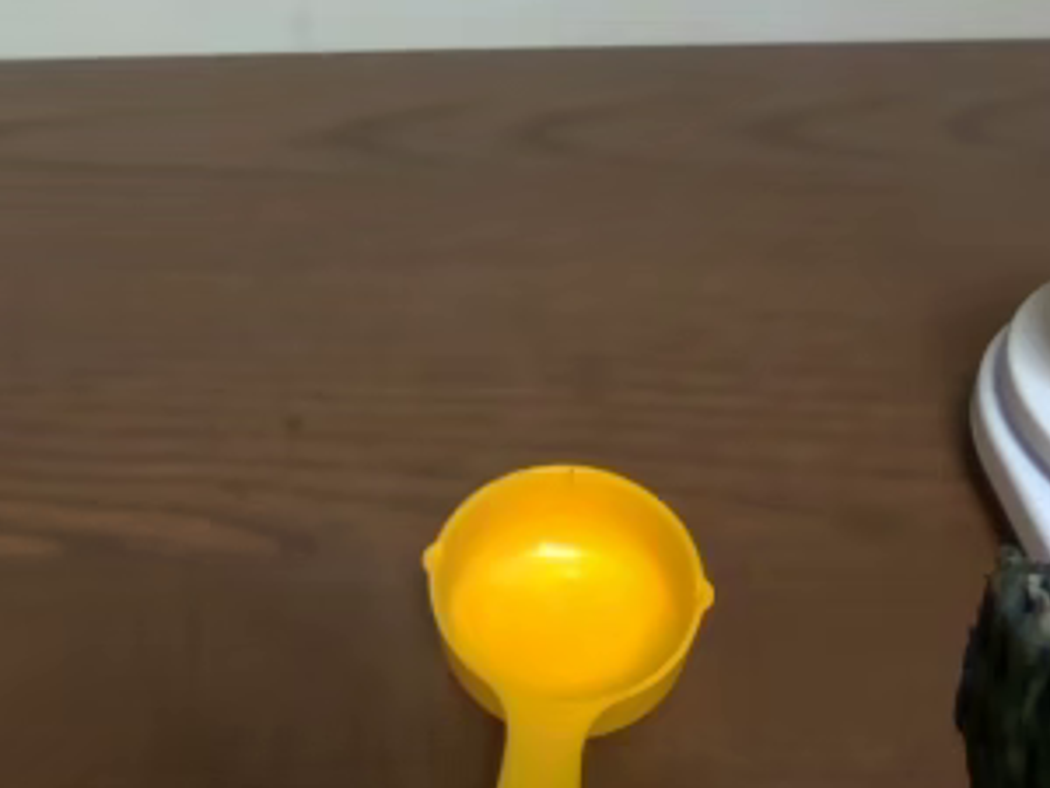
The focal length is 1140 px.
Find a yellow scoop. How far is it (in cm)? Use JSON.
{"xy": [568, 590], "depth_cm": 29.0}
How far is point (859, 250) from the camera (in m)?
0.447
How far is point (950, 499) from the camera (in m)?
0.335
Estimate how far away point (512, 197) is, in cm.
48.3
